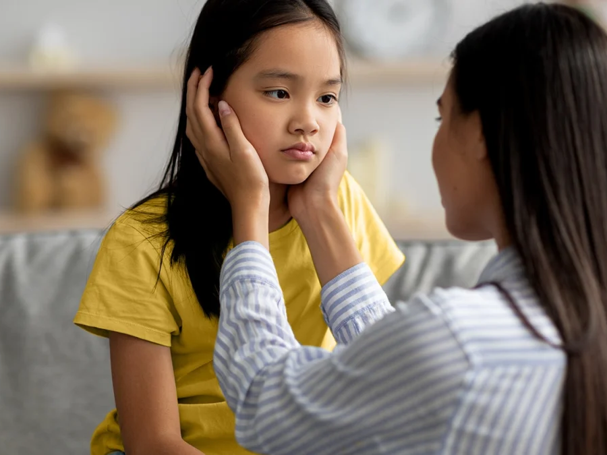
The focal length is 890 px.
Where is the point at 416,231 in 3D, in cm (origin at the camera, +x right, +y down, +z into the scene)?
(40, 1, 317)

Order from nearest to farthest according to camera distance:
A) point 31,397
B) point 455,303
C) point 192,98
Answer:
1. point 455,303
2. point 192,98
3. point 31,397

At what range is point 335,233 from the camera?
48.9 inches

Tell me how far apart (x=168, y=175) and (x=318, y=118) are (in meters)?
0.33

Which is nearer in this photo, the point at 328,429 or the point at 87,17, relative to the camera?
the point at 328,429

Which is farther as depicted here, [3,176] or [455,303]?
[3,176]

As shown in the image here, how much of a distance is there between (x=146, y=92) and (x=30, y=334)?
197cm

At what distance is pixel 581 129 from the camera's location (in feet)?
2.88

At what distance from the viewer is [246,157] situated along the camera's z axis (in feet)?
3.84

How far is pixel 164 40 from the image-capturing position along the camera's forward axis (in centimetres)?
346

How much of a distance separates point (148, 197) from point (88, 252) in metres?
0.45

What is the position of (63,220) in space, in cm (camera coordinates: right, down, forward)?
(-89, -3, 327)

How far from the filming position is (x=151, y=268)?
127 centimetres

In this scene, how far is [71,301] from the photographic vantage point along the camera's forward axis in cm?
171

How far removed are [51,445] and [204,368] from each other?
50 centimetres

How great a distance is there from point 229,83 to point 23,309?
2.33ft

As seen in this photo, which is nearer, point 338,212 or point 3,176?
point 338,212

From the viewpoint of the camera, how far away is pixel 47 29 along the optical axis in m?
3.52

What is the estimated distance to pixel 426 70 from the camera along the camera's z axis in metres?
3.09

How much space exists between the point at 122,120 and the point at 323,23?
235 cm

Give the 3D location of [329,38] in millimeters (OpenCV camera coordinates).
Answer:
(38, -276, 1288)

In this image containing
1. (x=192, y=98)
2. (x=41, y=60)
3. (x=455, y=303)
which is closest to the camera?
(x=455, y=303)

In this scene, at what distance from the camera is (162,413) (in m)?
1.21
